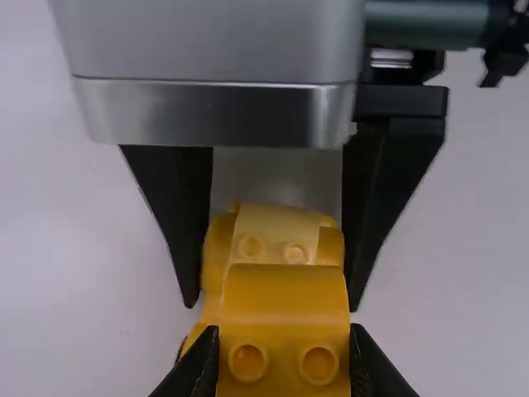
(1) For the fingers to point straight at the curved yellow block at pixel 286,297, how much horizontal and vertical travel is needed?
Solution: 0.2 cm to the right, 1.5 cm up
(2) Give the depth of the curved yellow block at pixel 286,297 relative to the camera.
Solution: approximately 9.0 cm
